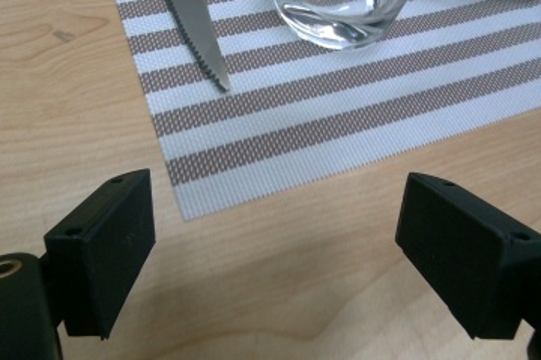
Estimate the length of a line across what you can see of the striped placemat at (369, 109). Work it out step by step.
Real size ≈ 18.2 cm
Endpoints: (151, 109), (531, 109)
Size in the image = 531 − 151 = 380 px
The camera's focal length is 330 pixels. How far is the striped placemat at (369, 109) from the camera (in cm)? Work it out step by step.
Depth = focal length × real size ÷ size in the image = 330 × 18.2 ÷ 380 = 15.8 cm
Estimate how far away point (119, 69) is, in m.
0.146
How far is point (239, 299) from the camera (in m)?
0.114
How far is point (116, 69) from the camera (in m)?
0.145
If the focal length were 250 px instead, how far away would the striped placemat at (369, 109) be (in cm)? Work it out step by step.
Depth = focal length × real size ÷ size in the image = 250 × 18.2 ÷ 380 = 12.0 cm
